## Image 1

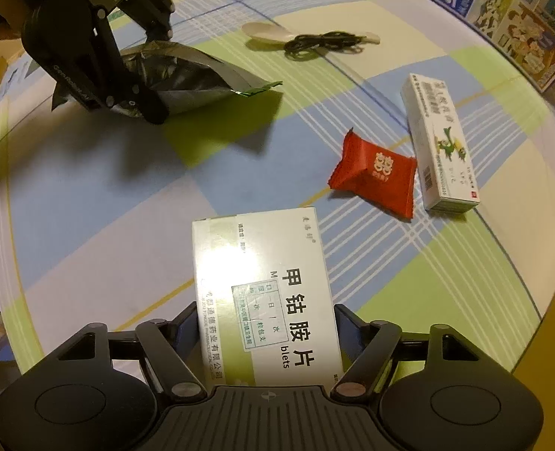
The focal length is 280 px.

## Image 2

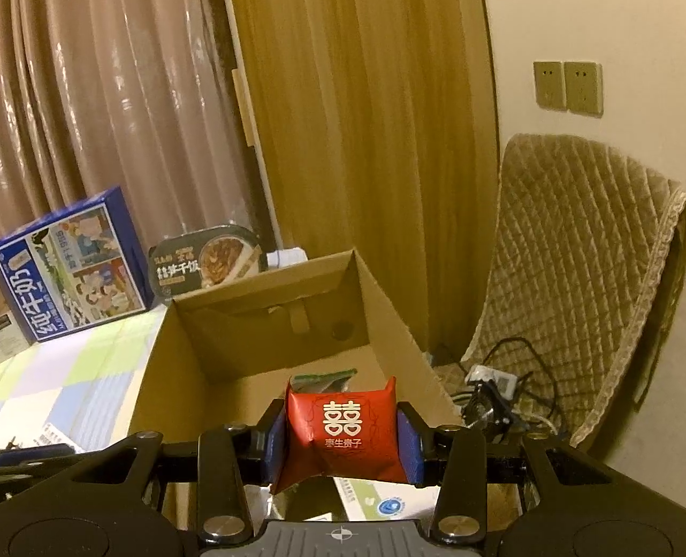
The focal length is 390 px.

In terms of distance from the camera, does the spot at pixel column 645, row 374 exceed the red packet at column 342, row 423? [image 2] Yes
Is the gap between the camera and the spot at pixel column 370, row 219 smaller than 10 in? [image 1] Yes
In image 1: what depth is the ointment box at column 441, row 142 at The picture puts the ointment box at column 441, row 142 at a depth of 7.0 in.
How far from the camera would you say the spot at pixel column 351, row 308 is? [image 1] In camera coordinates, the spot at pixel column 351, row 308 has a depth of 6.4 in.
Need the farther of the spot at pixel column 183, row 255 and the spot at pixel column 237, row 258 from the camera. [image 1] For the spot at pixel column 183, row 255 versus the spot at pixel column 237, row 258, the deeper object is the spot at pixel column 183, row 255.
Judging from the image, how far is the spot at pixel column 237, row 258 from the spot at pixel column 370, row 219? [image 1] The spot at pixel column 370, row 219 lies at a distance from the spot at pixel column 237, row 258 of about 4.0 in.
